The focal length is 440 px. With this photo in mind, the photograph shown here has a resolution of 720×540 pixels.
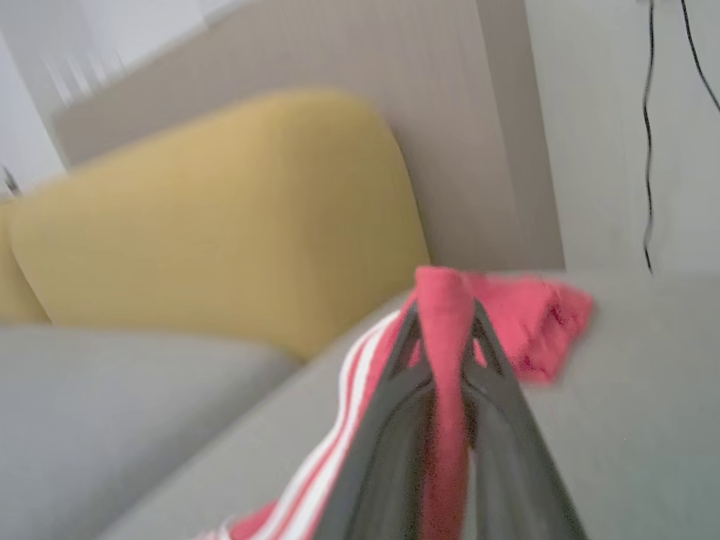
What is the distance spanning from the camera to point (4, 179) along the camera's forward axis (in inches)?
90.84

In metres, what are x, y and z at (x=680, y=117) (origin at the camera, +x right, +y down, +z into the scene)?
(0.525, -0.256, 0.642)

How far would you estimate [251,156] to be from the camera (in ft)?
1.861

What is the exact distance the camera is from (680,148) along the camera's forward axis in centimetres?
65.7

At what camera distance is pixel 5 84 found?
1.965m

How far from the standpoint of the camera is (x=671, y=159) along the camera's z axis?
2.197 ft

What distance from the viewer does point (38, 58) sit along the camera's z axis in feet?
5.495

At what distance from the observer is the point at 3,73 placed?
194.9cm

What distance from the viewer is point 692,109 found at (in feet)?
2.061

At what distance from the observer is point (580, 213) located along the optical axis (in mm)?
793
